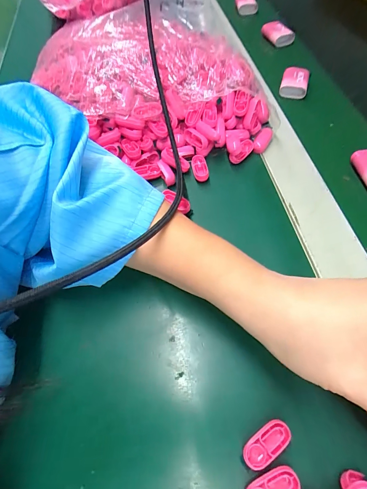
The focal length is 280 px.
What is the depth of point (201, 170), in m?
0.300
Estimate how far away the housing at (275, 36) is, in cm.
48.1
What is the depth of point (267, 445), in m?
0.176
